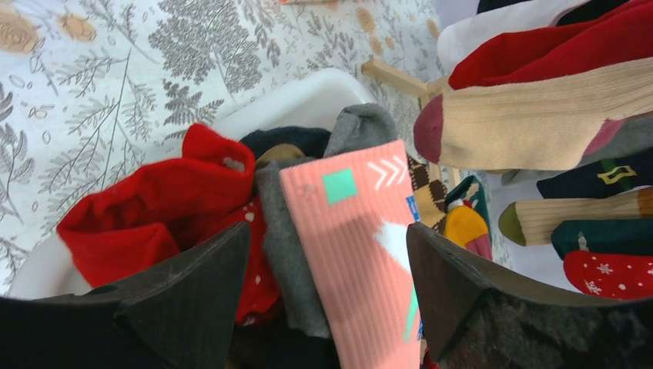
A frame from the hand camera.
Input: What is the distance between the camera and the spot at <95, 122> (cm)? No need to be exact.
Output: 24
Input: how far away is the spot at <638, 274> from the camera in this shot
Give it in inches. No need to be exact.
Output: 15
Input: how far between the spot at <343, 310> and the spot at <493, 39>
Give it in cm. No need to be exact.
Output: 29
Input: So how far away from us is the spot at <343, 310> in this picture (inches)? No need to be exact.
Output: 6
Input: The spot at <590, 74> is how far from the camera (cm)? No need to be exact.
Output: 22
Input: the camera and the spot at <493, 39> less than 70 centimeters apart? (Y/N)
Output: Y.
